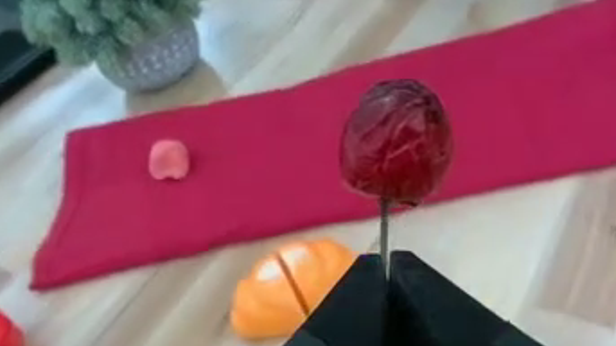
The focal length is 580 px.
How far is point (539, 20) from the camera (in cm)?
43.0
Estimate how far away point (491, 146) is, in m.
0.363
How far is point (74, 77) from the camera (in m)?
0.584
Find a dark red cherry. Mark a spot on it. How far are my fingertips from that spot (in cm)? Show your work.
Where the fingertips would meet: pixel (383, 279), depth ≈ 11.0 cm
Dark red cherry: pixel (396, 140), depth ≈ 10.3 cm
Ahead = object depth - fingertip depth = 10.3 - 11.0 = -0.7 cm
Right of the fingertips ≈ 0.2 cm
Down from the fingertips ≈ -2.6 cm
Total distance = √(ahead² + right² + down²) = √((-0.7)² + 0.2² + (-2.6)²) = 2.7 cm
